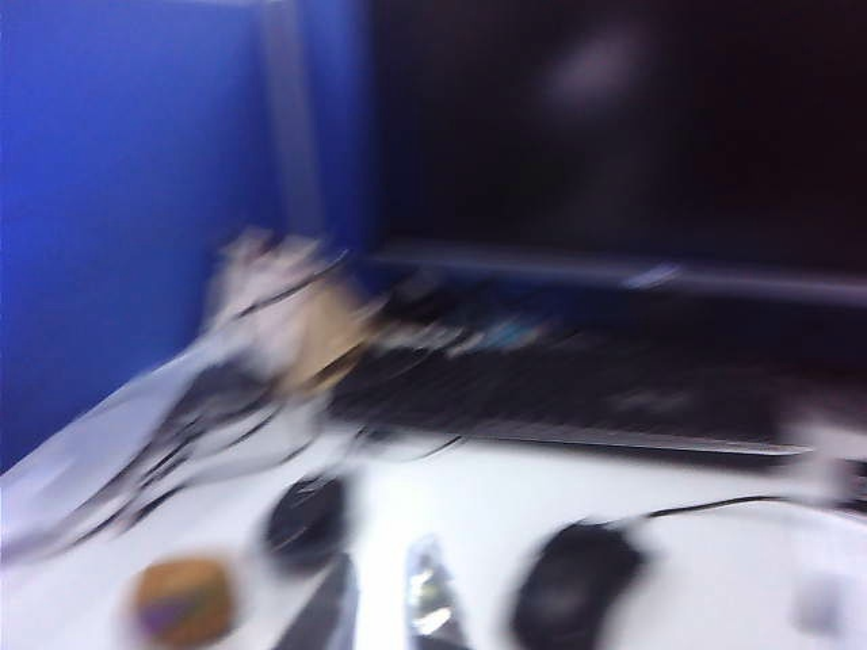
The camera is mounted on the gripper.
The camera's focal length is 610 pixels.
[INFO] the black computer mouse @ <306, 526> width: 5cm.
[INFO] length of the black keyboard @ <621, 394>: 39cm.
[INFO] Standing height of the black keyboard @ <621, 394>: 5cm.
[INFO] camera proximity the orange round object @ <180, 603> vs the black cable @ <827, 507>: The orange round object.
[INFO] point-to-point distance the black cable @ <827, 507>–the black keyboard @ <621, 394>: 17cm.
